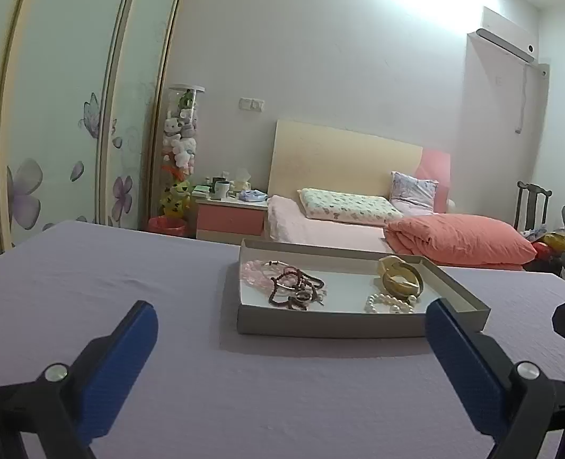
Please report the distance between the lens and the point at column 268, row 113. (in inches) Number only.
89.2

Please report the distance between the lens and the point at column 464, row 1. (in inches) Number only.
82.1

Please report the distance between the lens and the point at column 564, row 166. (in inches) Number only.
83.6

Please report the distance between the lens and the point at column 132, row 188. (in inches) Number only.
75.7

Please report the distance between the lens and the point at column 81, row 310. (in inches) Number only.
11.9

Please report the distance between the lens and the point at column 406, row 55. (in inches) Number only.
87.4

